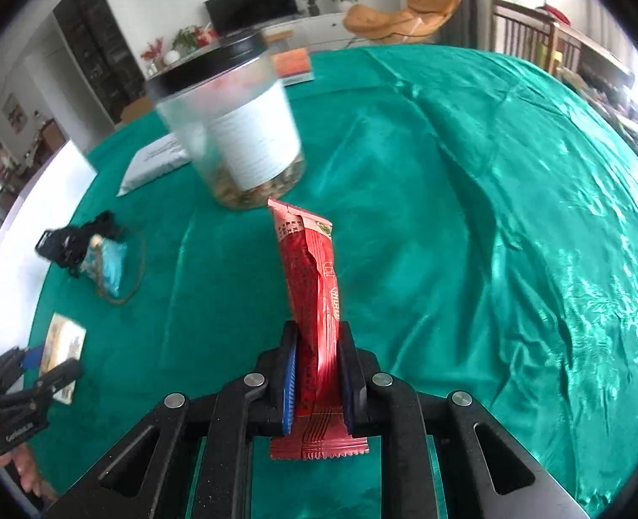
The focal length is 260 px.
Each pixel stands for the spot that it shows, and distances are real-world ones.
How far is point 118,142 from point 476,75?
0.683m

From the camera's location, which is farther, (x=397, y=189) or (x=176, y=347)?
(x=397, y=189)

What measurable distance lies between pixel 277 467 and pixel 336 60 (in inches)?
19.96

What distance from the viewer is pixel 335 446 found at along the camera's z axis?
0.244ft

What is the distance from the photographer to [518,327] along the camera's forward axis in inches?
4.18

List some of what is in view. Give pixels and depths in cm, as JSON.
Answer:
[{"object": "red snack packet", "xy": [311, 295], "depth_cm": 9.8}]

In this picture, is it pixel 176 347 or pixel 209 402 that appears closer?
pixel 209 402

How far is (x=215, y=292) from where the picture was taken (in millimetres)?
156

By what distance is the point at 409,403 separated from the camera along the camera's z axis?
0.207 feet

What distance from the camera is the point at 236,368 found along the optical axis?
5.05 inches

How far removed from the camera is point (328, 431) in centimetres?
7.8

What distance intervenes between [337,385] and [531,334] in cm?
10.9

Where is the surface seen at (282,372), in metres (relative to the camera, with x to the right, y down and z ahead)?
(-0.012, 0.036, 0.078)

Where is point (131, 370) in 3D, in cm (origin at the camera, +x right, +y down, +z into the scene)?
(-13.0, 7.7, 13.5)

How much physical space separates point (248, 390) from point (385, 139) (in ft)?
0.687

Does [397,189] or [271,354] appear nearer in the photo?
[271,354]

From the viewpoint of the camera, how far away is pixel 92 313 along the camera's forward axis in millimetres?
169

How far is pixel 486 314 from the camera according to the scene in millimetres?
115
